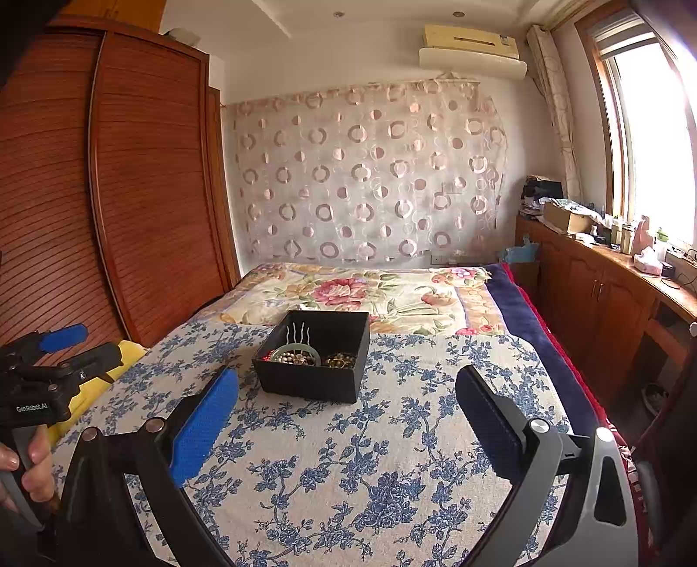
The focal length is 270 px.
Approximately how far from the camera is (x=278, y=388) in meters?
0.318

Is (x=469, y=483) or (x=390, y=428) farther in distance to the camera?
(x=390, y=428)

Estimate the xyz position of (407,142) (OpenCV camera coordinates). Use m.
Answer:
(0.464, -1.153, 1.781)

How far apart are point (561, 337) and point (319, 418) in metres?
1.634

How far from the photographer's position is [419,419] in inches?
10.58

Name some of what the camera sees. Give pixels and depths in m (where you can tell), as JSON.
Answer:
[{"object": "bed", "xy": [370, 297], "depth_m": 1.219}, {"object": "black box", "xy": [316, 360]}]

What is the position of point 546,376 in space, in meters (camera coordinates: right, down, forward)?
(0.277, 0.114, 0.284)

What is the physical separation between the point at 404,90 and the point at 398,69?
0.227 meters

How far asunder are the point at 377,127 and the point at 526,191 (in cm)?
129.2

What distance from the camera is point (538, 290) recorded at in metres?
1.536

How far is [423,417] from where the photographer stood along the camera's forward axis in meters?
0.271

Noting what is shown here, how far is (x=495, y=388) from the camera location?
0.950 ft

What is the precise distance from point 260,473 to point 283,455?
34 mm

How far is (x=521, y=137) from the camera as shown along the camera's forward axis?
5.103 ft

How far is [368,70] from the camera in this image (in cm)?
159.1

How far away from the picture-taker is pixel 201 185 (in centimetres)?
116.1

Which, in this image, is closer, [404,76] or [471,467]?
[471,467]

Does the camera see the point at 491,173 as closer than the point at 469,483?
No
